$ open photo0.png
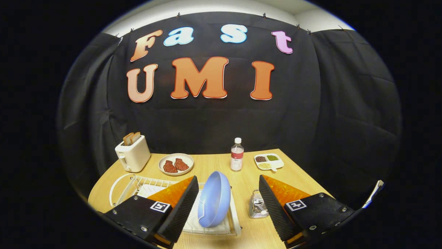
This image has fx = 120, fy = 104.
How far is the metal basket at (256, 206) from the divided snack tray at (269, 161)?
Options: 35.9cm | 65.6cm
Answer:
35.9cm
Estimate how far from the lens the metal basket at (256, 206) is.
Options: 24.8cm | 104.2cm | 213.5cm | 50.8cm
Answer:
24.8cm
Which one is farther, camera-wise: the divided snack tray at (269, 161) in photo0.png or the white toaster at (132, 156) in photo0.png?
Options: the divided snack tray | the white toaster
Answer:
the divided snack tray
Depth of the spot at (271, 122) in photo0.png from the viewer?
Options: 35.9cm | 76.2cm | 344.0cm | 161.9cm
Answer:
76.2cm
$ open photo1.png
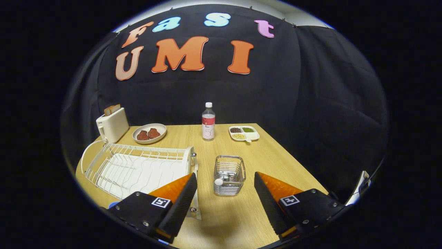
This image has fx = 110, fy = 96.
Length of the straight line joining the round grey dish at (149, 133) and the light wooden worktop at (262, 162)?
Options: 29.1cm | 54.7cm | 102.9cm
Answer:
54.7cm
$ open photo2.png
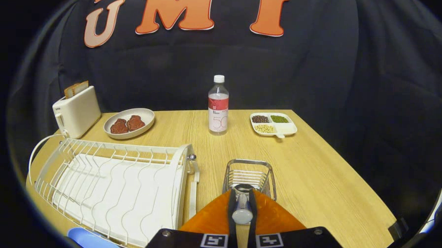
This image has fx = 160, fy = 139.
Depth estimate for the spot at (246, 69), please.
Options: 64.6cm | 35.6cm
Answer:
64.6cm
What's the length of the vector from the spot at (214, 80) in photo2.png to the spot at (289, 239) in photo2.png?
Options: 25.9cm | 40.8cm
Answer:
40.8cm
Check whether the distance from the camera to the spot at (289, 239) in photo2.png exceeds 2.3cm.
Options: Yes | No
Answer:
Yes
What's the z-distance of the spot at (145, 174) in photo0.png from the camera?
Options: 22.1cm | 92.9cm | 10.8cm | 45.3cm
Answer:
45.3cm
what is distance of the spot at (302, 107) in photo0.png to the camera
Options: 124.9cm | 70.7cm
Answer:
70.7cm
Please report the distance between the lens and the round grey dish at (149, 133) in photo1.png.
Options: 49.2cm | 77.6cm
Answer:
49.2cm
